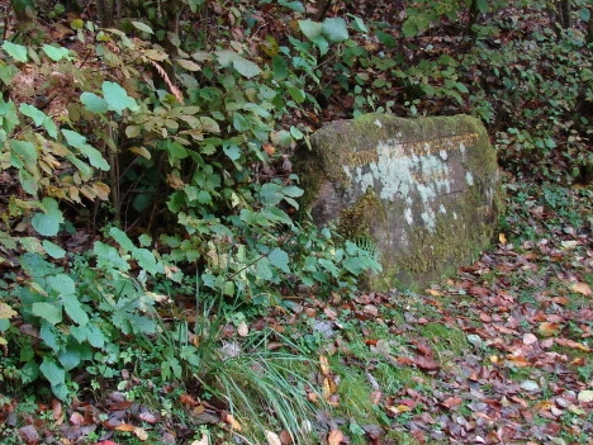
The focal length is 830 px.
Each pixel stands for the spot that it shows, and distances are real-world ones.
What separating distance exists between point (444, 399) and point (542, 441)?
1.82 ft

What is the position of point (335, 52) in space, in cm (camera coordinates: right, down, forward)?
(35, -152, 746)

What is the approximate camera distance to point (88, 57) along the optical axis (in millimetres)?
4214

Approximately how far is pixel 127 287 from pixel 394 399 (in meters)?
1.57

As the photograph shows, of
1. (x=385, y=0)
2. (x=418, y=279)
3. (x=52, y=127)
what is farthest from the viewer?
(x=385, y=0)

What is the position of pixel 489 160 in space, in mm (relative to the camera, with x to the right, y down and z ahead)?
(1618, -520, 6984)

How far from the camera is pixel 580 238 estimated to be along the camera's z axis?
23.5 ft

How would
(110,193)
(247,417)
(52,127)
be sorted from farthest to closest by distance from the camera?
(110,193), (247,417), (52,127)

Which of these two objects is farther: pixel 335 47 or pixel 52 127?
pixel 335 47

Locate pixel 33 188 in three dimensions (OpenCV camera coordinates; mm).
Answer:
(-1113, -145, 3516)

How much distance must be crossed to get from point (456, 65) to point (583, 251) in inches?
84.8

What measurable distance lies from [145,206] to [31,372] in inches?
61.8

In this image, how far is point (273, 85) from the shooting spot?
17.5 feet

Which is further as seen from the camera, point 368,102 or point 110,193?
point 368,102

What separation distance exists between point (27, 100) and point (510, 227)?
4.38 meters

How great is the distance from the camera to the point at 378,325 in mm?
5186

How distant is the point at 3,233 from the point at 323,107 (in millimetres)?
4394

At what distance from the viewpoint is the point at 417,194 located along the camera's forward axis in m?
6.35

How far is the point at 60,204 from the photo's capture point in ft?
16.4

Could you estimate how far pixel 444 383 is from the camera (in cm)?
478

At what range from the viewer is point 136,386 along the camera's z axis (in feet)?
13.1

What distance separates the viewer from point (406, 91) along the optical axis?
26.5ft

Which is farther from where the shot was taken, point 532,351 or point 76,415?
point 532,351
